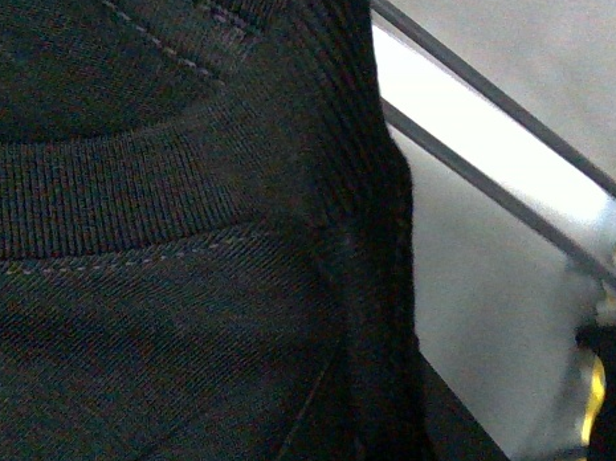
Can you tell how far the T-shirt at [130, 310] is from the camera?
0.103 m or so.
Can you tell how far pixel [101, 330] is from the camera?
0.104 m or so.
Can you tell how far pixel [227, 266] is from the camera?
0.098 m or so.
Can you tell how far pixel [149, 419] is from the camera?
0.107 m or so.
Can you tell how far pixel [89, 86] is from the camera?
0.100 m or so.
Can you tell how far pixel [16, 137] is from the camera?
0.104 m or so.
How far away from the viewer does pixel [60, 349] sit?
Roughly 0.104 m.
